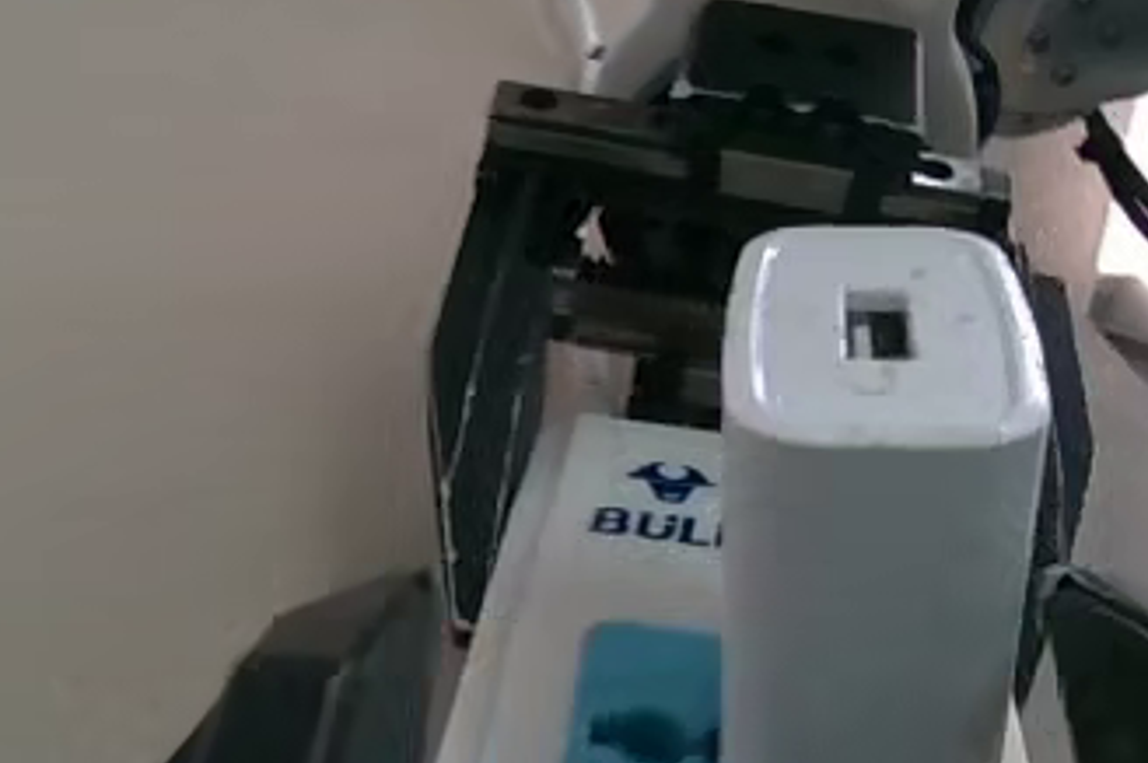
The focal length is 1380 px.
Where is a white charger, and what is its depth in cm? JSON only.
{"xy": [883, 358], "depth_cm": 9.6}
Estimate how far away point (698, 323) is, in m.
0.217
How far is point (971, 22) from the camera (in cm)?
26.7
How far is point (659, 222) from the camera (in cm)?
20.5
